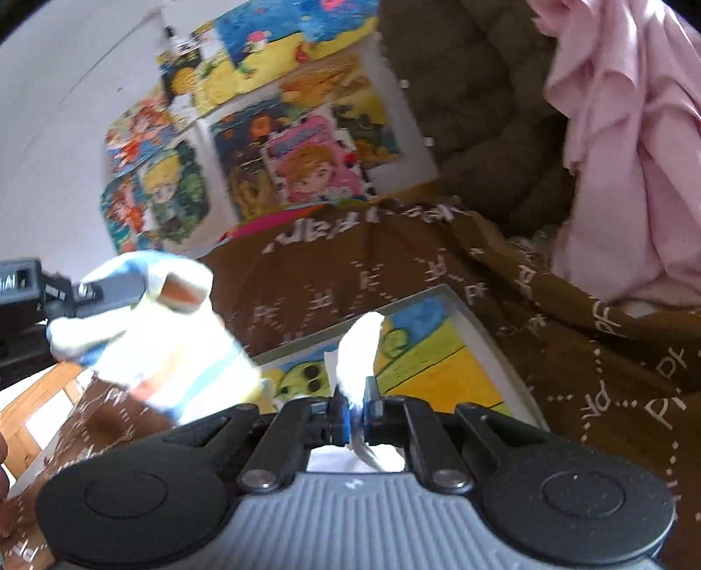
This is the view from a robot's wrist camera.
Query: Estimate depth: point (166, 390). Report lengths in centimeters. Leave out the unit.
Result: 18.3
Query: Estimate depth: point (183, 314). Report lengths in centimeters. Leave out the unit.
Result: 18.5
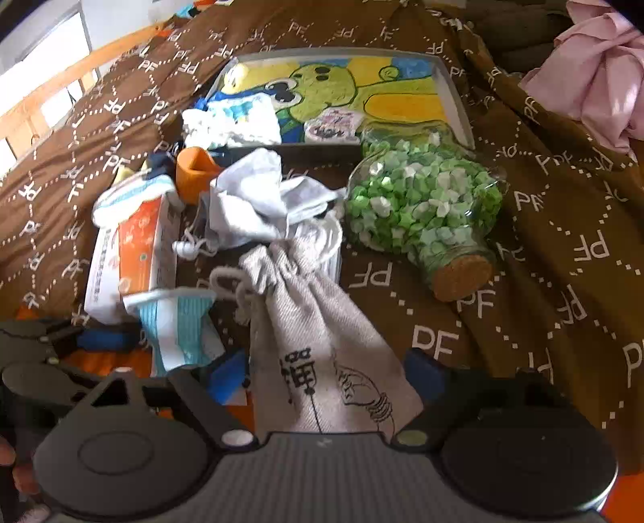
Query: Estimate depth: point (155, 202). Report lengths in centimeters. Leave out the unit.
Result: 24.7
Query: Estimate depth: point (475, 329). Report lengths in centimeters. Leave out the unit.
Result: 19.7
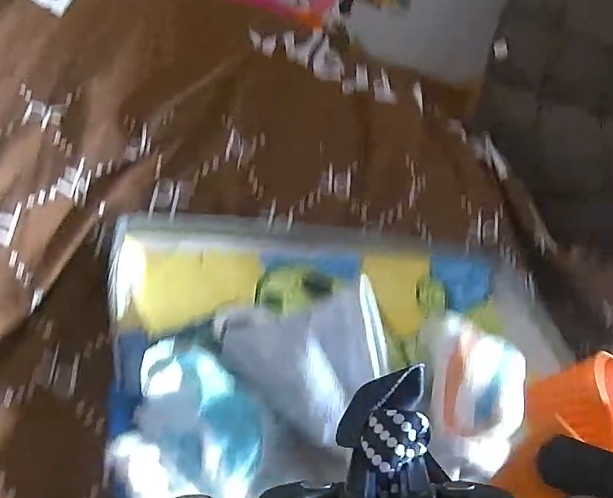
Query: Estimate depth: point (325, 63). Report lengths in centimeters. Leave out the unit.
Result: 59.5
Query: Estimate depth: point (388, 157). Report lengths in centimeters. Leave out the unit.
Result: 54.3
